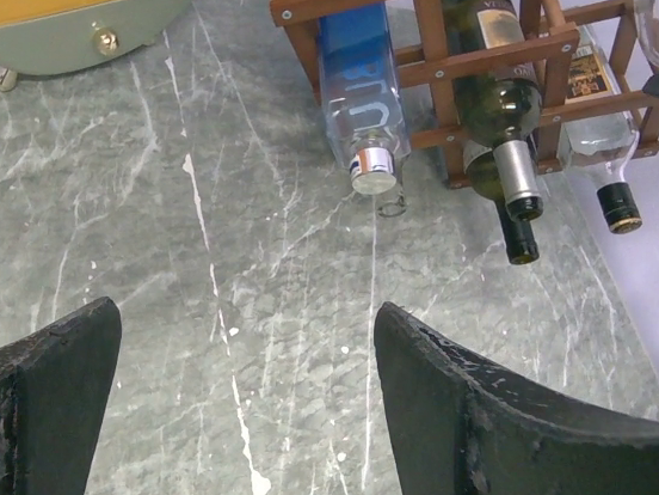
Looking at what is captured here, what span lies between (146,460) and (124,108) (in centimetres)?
31.2

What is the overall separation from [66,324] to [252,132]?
0.45m

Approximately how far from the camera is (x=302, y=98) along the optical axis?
59.7 cm

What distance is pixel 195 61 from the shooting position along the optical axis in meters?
0.53

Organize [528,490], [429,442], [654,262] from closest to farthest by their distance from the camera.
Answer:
1. [528,490]
2. [429,442]
3. [654,262]

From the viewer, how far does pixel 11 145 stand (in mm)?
396

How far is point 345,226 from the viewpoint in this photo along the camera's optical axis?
21.80 inches

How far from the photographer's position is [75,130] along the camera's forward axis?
432 mm

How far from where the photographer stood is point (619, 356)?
71.2cm

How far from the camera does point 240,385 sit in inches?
16.67

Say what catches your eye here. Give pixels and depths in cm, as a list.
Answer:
- blue bottle (356, 75): 40.3 cm
- rack (432, 65): 47.1 cm

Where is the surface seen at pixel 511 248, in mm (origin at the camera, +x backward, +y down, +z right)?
(-561, 1, 187)

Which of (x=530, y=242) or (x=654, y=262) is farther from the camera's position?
(x=654, y=262)

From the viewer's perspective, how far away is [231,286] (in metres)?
0.46

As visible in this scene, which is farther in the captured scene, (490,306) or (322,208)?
(490,306)

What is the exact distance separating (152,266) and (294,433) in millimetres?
185

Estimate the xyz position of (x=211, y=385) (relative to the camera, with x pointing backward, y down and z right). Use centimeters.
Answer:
(-41.0, 11.2, -9.6)

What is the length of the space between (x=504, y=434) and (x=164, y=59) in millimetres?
531
